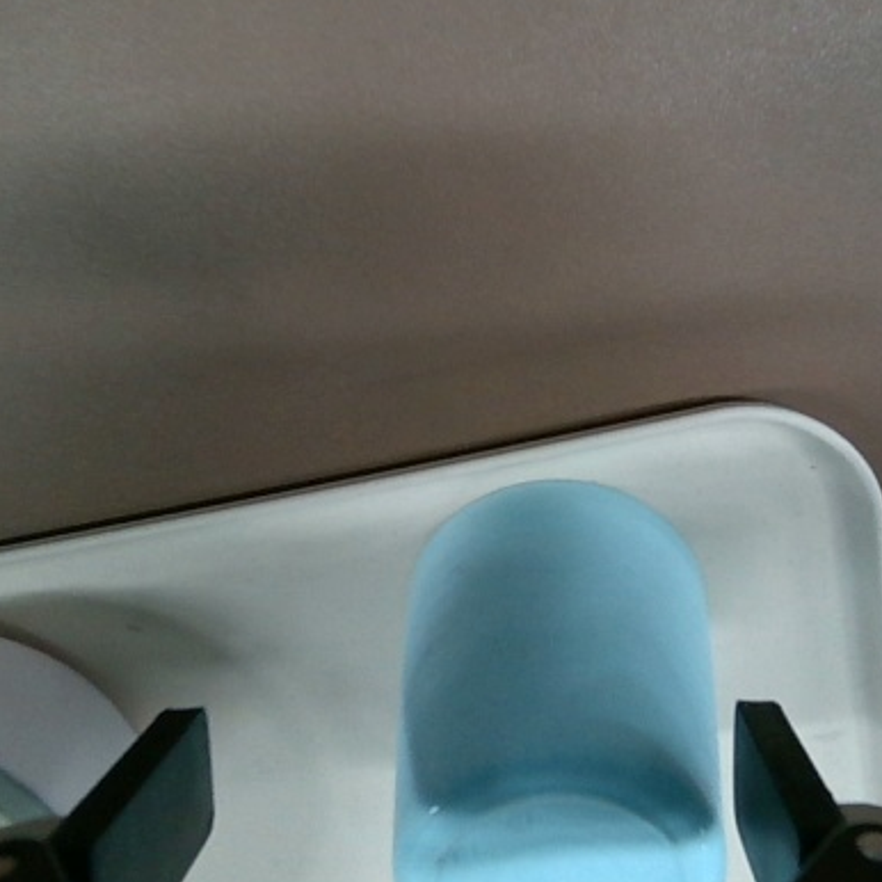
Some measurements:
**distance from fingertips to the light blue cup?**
28 mm

